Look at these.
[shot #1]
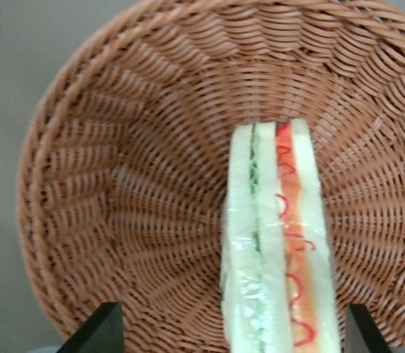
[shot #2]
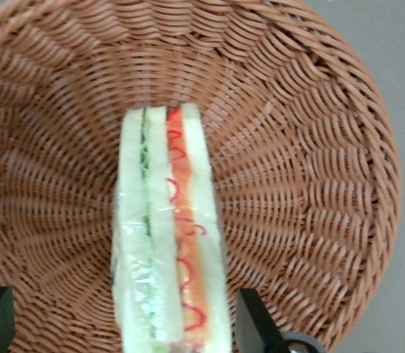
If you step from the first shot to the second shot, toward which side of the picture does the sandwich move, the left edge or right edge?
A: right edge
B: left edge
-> B: left edge
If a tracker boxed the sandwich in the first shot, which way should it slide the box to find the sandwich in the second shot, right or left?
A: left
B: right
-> A: left
